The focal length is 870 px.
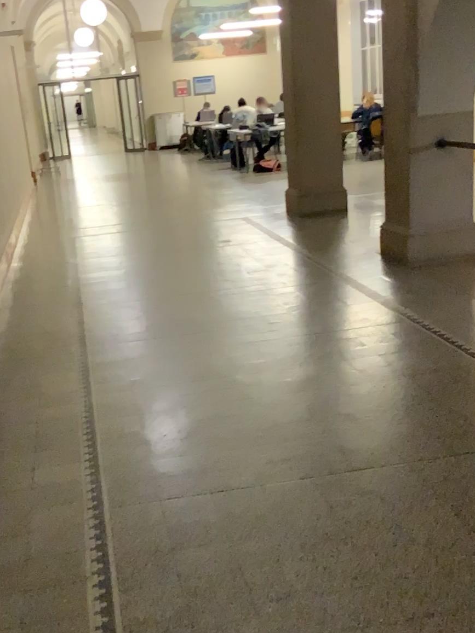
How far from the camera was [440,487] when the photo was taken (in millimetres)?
3245

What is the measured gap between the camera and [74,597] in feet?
8.83

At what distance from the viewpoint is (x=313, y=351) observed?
499 centimetres

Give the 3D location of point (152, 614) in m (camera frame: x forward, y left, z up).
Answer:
(2.56, 0.25, -0.90)

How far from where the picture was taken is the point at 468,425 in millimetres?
3781

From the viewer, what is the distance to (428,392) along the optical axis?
422 centimetres

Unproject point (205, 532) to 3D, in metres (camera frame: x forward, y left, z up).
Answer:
(3.03, 0.11, -0.76)

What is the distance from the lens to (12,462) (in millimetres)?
3775

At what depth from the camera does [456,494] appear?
317 cm

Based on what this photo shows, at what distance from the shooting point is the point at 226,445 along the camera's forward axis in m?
3.77

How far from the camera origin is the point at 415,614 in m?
2.47

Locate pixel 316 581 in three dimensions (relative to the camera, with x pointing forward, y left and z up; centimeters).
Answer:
(267, -25, -83)
